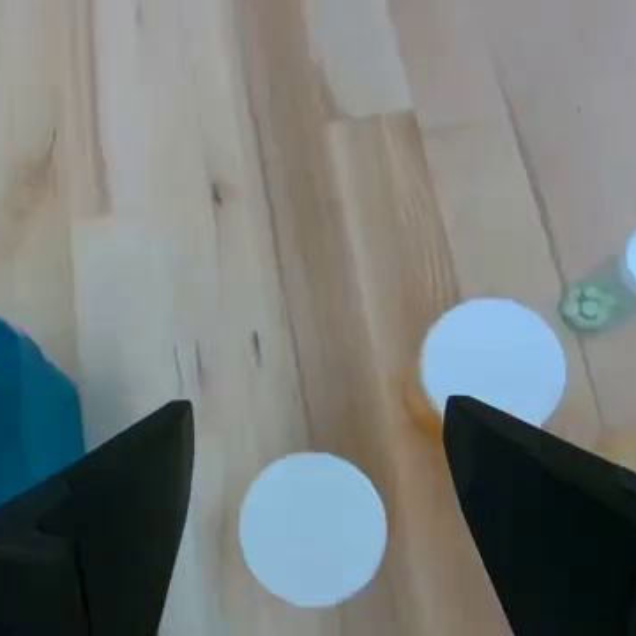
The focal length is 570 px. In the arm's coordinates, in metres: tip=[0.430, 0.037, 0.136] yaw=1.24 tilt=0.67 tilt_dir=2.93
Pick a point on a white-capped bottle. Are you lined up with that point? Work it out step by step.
White-capped bottle: at (311, 523)
Going straight down, the gripper lands at: (318, 458)
Error right in the image ≈ -0.003 m
Error up in the image ≈ -0.020 m
Image right, in the arm's axes = (cos(yaw), sin(yaw)) = (cos(1.24), sin(1.24)) = (0.325, 0.946)
Image up, in the arm's axes = (-sin(yaw), cos(yaw)) = (-0.946, 0.325)
Move = error right × image right + error up × image up = -0.003 × (0.325, 0.946) + (-0.020) × (-0.946, 0.325) = (0.018, -0.009) m
Target = tip + move = (0.430, 0.037) + (0.018, -0.009) = (0.448, 0.028) m
Distance to move = √(0.018² + (-0.009)²) = 0.02012 m
Lined up (within 0.02 m)? 0.02012 ≥ 0.02, so no
